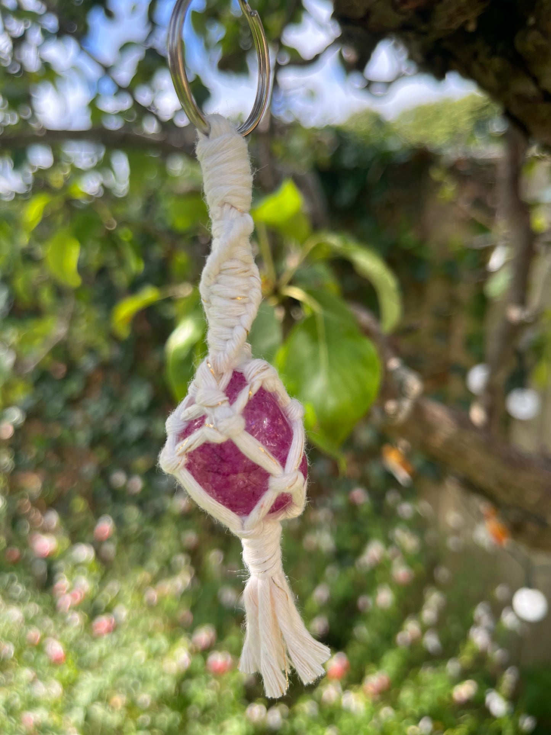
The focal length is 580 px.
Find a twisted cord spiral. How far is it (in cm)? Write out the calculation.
Position in the image: (228, 245)
Endpoints: (225, 119), (230, 368)
Size in the image = sqrt((230 - 225)**2 + (368 - 119)**2) = 249 px
True size ~ 5.6 cm
Depth = focal length * true size / size in the image = 580 * 5.6 / 249 = 13.0 cm
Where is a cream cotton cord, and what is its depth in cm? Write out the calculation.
Position in the image: (226, 419)
Endpoints: (209, 119), (275, 697)
Size in the image = sqrt((275 - 209)**2 + (697 - 119)**2) = 582 px
True size ~ 13.0 cm
Depth = focal length * true size / size in the image = 580 * 13.0 / 582 = 13.0 cm
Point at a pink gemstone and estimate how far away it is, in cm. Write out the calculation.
Position in the image: (235, 464)
Endpoints: (223, 504), (267, 391)
Size in the image = sqrt((267 - 223)**2 + (504 - 391)**2) = 121 px
True size ~ 2.7 cm
Depth = focal length * true size / size in the image = 580 * 2.7 / 121 = 12.9 cm
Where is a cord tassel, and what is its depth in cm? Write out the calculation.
Position in the image: (275, 618)
Endpoints: (259, 530), (285, 692)
Size in the image = sqrt((285 - 259)**2 + (692 - 530)**2) = 164 px
True size ~ 3.8 cm
Depth = focal length * true size / size in the image = 580 * 3.8 / 164 = 13.4 cm
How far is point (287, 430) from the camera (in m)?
0.132
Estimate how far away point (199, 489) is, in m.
0.123
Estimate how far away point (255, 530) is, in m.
0.126
